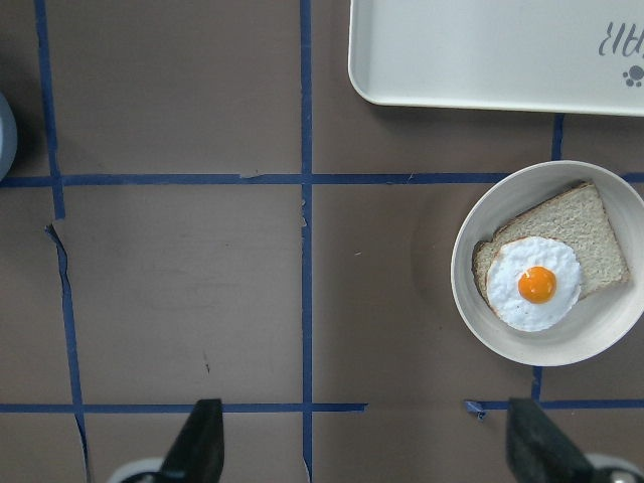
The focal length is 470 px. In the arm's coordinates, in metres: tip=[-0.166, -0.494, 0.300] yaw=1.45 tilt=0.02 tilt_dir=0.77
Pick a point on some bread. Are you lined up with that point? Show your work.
Bread: at (574, 216)
Where the gripper would land: (334, 262)
Error right in the image ≈ 0.227 m
Error up in the image ≈ 0.041 m
Image right, in the arm's axes = (cos(yaw), sin(yaw)) = (cos(1.45), sin(1.45)) = (0.121, 0.993)
Image up, in the arm's axes = (-sin(yaw), cos(yaw)) = (-0.993, 0.121)
Move = error right × image right + error up × image up = 0.227 × (0.121, 0.993) + 0.041 × (-0.993, 0.121) = (-0.013, 0.230) m
New position = tip + move = (-0.166, -0.494) + (-0.013, 0.230) = (-0.179, -0.264) m
Length of the move = √((-0.013)² + 0.230²) = 0.230 m
Lined up (within 0.02 m)? 0.230 ≥ 0.02, so no
